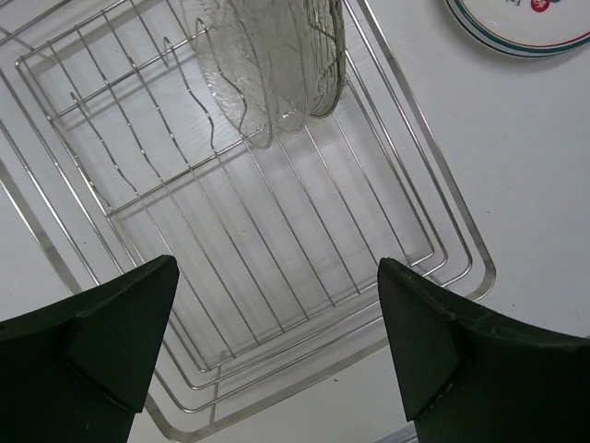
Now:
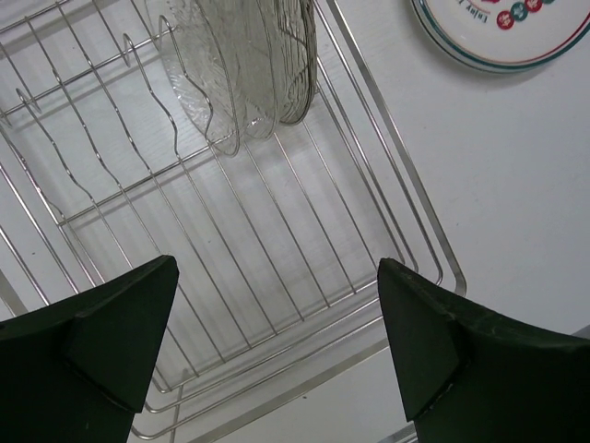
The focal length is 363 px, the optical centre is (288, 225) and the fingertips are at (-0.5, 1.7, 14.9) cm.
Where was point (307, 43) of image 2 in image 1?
[336, 38]
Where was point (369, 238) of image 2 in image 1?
[398, 227]
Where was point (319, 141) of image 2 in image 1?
[348, 132]
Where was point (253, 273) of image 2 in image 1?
[285, 261]
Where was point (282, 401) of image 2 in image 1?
[313, 381]
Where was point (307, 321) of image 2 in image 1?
[338, 307]
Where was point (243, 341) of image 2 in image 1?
[277, 325]
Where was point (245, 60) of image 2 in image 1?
[277, 56]
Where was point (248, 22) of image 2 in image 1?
[279, 20]
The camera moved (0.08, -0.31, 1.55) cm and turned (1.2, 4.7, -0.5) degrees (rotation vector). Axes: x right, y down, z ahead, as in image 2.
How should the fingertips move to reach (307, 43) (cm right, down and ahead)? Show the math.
In image 1: (336, 38)
Lens distortion: small
With the camera's turn undone = (336, 38) rotated by (-1.2, -4.7, 0.5) degrees = (307, 49)
Shift in y = 49 - 43 = 6 px, too small to triangulate
Depth: about 23.3 cm
Right of the camera = (x - centre x) * depth / focal length = (307 - 288) * 23.3 / 363 = 1.2 cm
Down from the camera = (y - centre y) * depth / focal length = (43 - 225) * 23.3 / 363 = -11.7 cm
Offset = (right, down, depth) - fingertips = (1.2, -11.7, 23.3) - (-0.5, 1.7, 14.9) = (1.7, -13.4, 8.4) cm
Would closing now pinch that exact spot? no
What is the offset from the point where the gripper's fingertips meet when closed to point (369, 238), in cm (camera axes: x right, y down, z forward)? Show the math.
In image 1: (398, 227)
Lens distortion: small
With the camera's turn undone = (398, 227) rotated by (-1.2, -4.7, 0.5) degrees = (366, 235)
Shift in x = 366 - 369 = -3 px, too small to triangulate
Depth: about 38.4 cm
Right of the camera = (x - centre x) * depth / focal length = (369 - 288) * 38.4 / 363 = 8.6 cm
Down from the camera = (y - centre y) * depth / focal length = (238 - 225) * 38.4 / 363 = 1.4 cm
Offset = (right, down, depth) - fingertips = (8.6, 1.4, 38.4) - (-0.5, 1.7, 14.9) = (9.1, -0.3, 23.5) cm
Would closing now pinch that exact spot? no
